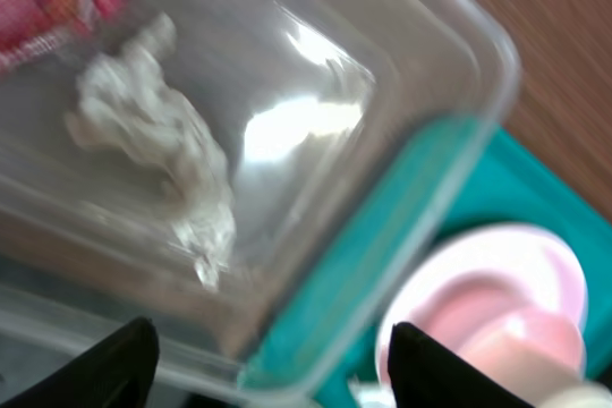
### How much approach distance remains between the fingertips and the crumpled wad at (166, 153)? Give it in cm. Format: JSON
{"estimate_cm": 12.7}

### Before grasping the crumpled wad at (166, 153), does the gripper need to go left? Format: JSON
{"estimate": true}

